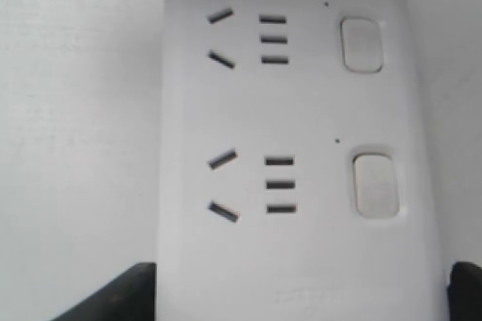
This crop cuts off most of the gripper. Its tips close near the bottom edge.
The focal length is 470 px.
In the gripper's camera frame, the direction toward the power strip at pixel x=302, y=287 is up.
